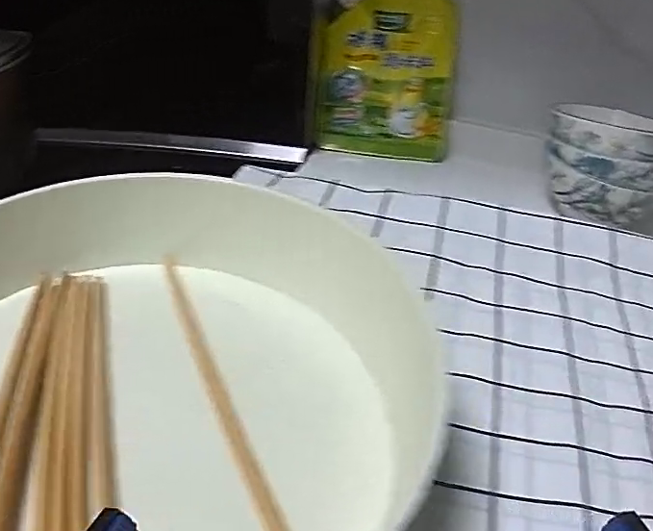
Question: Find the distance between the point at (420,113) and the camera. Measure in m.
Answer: I'd estimate 0.565 meters.

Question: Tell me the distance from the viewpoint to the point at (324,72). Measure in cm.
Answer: 56.8 centimeters or so.

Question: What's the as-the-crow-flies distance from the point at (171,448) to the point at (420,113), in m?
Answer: I'd say 0.430 meters.

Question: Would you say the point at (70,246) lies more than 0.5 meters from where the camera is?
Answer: No.

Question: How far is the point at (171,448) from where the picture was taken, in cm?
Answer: About 23.6 centimeters from the camera.

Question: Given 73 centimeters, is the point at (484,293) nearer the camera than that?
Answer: Yes.

